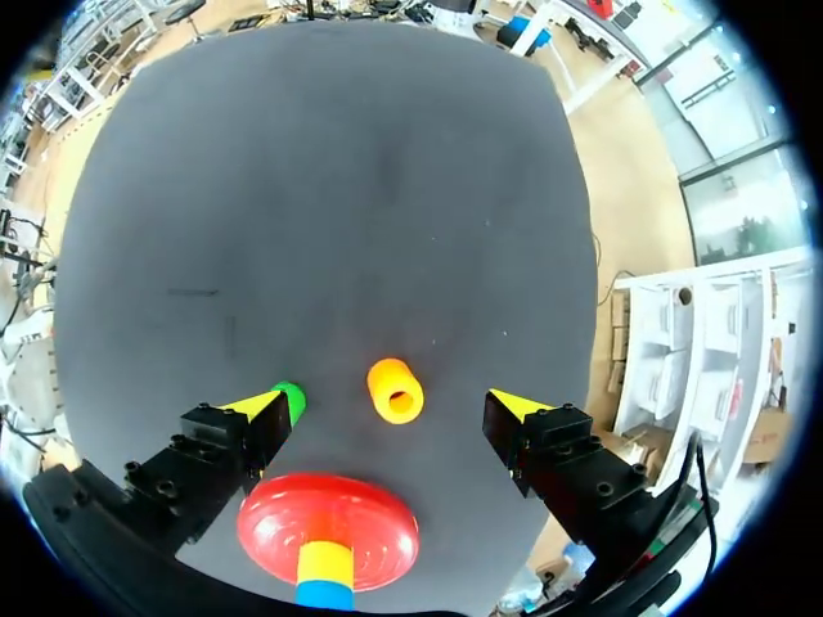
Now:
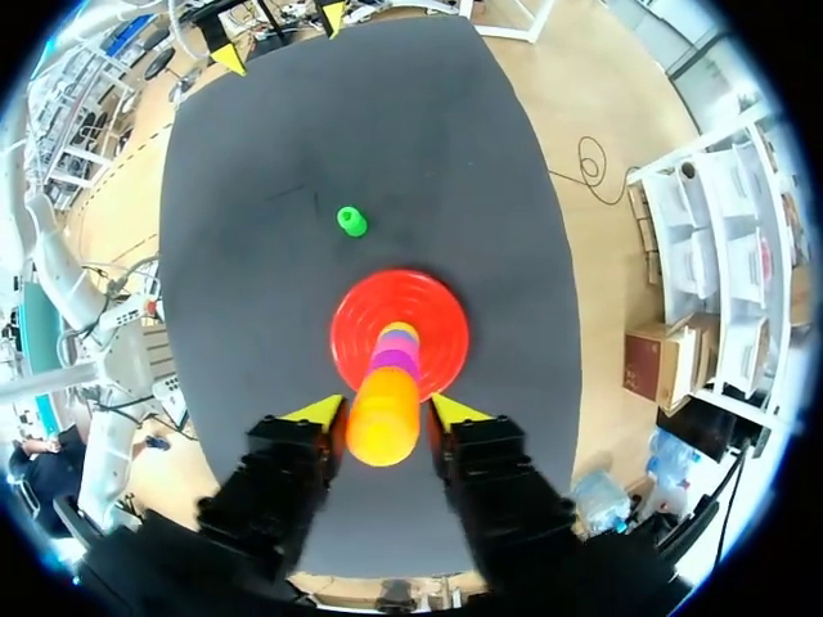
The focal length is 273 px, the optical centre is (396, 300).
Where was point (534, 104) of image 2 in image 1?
hidden
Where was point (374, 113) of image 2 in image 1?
[372, 175]
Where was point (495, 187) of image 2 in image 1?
[528, 376]
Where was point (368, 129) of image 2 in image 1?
[351, 205]
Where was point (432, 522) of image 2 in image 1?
out of view
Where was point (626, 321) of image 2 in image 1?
hidden
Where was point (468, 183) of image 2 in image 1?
[492, 365]
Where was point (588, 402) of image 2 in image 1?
hidden
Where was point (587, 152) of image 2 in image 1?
hidden
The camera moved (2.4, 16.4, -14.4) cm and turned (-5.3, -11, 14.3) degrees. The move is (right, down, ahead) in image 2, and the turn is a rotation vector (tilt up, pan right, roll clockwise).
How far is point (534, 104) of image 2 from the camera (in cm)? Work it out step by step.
Same point in image 1: hidden, so can't triangulate
Estimated depth: about 98.5 cm
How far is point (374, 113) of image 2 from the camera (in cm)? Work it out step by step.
Same point in image 1: (372, 175)
Lens distortion: too large to triangulate
Estimated depth: about 33.1 cm
